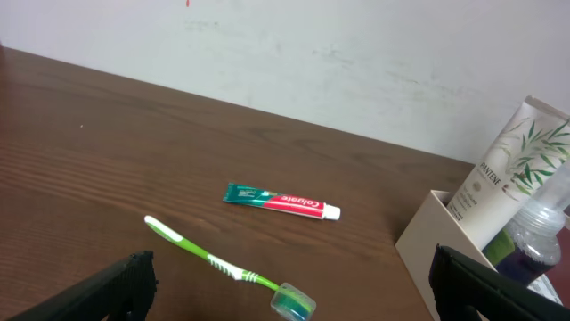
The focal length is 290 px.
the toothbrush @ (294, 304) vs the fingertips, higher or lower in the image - lower
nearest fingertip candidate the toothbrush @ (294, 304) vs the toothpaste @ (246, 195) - the toothbrush
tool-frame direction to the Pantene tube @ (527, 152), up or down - down
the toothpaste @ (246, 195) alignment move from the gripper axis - 0.051m to the left and 0.126m down
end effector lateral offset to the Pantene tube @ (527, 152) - 0.200m to the right
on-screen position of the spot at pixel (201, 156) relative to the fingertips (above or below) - above
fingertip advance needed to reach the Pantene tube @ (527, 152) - 0.146m
